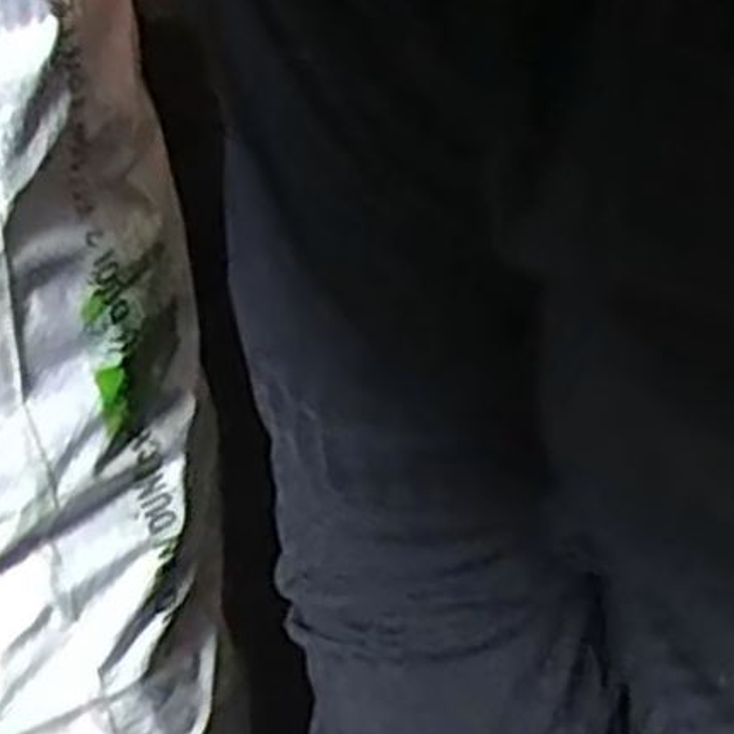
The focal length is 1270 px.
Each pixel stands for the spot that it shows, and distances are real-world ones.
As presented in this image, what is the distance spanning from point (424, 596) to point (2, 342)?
7.84 inches

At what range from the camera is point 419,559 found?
0.357m

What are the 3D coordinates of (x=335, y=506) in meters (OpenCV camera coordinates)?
(-0.009, 0.039, 0.355)

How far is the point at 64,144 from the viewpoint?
0.477 m

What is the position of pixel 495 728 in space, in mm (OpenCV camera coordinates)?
(36, 101, 353)

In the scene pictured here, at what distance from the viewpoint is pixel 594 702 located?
37.1 centimetres

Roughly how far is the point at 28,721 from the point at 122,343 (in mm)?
160

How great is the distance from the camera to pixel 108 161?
0.514m

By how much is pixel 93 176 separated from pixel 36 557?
0.508 feet

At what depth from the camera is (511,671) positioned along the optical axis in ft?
1.183

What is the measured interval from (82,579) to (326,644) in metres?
0.193

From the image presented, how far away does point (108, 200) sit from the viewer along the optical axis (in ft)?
1.691

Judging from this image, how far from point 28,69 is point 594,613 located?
271mm

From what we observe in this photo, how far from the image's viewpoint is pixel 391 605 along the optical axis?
0.361m

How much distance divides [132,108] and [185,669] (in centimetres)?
25.9

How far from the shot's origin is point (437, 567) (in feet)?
1.172

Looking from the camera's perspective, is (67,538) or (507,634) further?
(67,538)

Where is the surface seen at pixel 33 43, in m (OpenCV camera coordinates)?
(-0.119, -0.114, 0.456)

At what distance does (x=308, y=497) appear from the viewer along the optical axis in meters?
0.361
